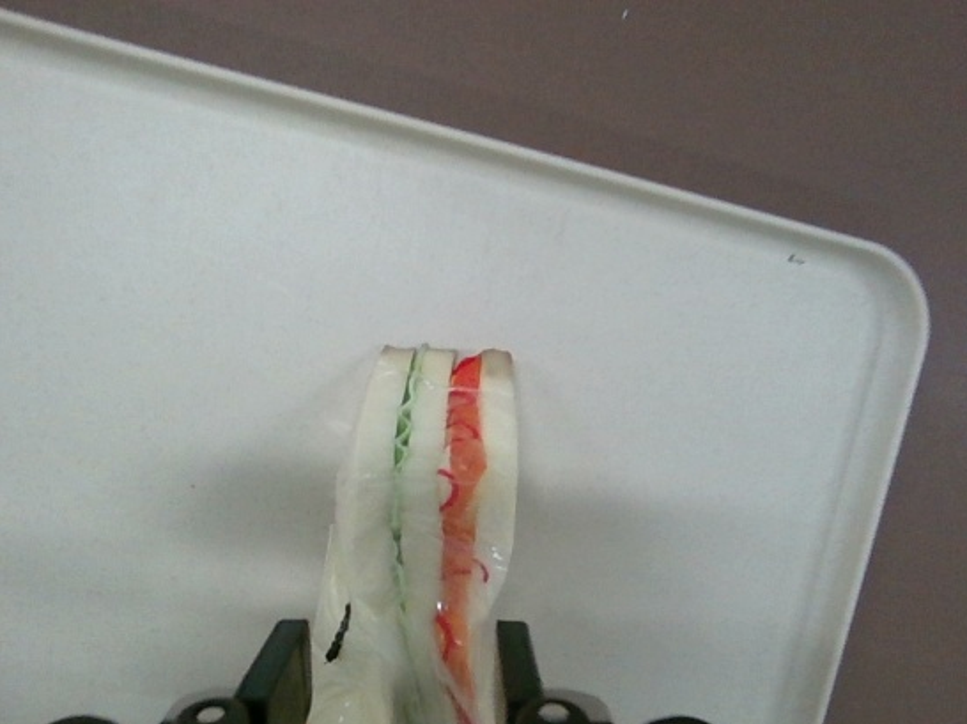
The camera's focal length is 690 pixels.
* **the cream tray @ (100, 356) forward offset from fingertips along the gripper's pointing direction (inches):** 3.2
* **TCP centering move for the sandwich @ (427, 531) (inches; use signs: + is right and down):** (0.2, -0.7)
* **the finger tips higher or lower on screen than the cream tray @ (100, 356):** lower
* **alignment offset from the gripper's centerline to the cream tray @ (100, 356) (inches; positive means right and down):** (-4.3, -2.6)
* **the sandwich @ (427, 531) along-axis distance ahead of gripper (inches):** 1.6
